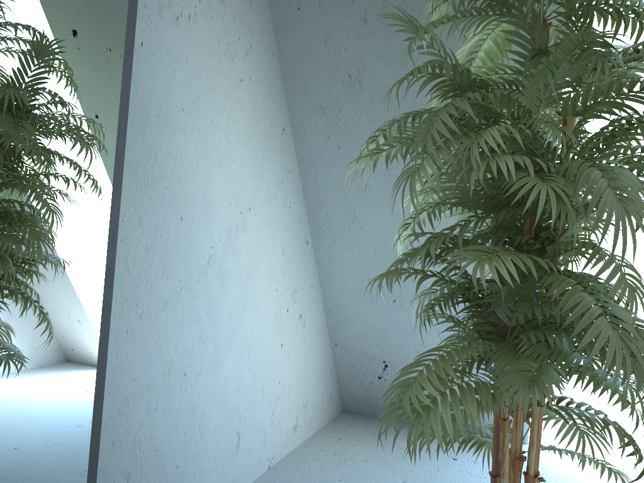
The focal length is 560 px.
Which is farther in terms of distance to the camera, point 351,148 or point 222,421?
point 351,148

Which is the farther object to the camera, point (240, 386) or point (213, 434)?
point (240, 386)

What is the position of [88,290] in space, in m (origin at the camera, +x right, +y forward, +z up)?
(-0.60, 1.44, -0.13)

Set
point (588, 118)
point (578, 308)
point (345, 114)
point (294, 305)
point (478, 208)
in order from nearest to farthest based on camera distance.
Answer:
point (578, 308)
point (588, 118)
point (478, 208)
point (345, 114)
point (294, 305)

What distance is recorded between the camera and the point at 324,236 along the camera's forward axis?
2.82m

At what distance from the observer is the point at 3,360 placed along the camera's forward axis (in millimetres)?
1212

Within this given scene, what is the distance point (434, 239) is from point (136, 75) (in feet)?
3.02

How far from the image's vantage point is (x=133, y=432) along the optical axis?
1.62 meters

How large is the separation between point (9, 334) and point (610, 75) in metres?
1.58

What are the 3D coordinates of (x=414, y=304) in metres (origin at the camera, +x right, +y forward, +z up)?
(0.48, 2.88, -0.32)

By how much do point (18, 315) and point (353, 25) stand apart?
62.6 inches

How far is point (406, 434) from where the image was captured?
3.20 meters

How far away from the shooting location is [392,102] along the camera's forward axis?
2.30 m

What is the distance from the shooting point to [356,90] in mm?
2324

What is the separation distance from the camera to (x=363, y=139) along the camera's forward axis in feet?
8.01

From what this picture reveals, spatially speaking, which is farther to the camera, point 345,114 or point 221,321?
point 345,114

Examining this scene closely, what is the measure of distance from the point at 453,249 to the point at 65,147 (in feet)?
3.27

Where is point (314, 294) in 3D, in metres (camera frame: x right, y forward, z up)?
(-0.04, 2.95, -0.28)

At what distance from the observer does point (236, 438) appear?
7.31 ft

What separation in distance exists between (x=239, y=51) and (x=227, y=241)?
697 millimetres

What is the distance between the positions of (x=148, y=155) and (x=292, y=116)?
1.02 metres

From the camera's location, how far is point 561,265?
1.41 m

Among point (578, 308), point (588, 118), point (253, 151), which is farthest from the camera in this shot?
point (253, 151)
